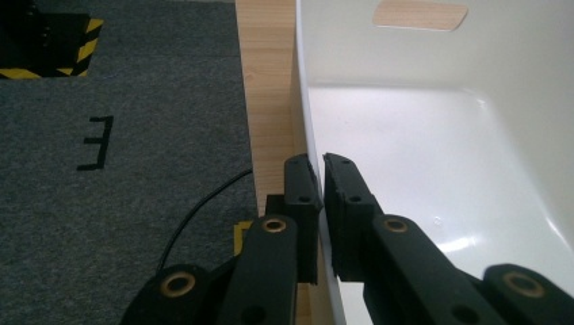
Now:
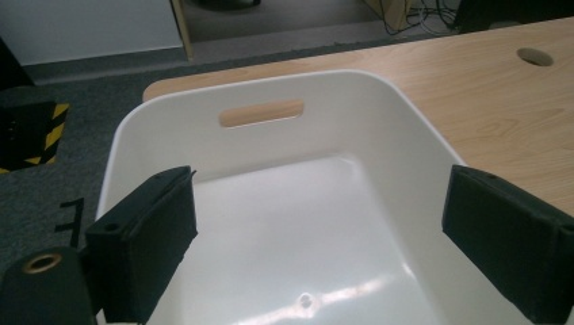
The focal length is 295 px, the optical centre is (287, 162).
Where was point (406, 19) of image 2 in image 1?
out of view
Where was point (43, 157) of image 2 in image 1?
[75, 70]
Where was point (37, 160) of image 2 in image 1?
[69, 71]
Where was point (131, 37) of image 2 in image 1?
out of view
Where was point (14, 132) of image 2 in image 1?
[47, 38]
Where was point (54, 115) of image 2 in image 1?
[88, 29]
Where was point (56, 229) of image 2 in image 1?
[84, 141]
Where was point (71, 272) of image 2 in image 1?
on the gripper
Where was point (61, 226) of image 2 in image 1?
[90, 139]
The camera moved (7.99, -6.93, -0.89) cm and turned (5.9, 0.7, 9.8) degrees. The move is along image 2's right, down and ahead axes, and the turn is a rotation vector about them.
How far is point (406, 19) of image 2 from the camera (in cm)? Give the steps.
In image 1: out of view, so can't triangulate
Depth by eye ≈ 166.9 cm
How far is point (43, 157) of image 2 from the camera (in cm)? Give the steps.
In image 1: (75, 70)
Lens distortion: small
Without the rotation = (75, 70) rotated by (-5.9, -0.7, -9.8) degrees = (64, 138)
Parallax in x = 64 - 43 = 21 px
Pixels from centre = 64 - 287 = -223 px
Depth = (focal length · move right - pixels from centre · move ahead) / parallax = (295 · 7.99 - (-223) · (-0.89)) / 21 = (2357.05 - 198.47) / 21 = 2158.58 / 21 = 102.8 cm
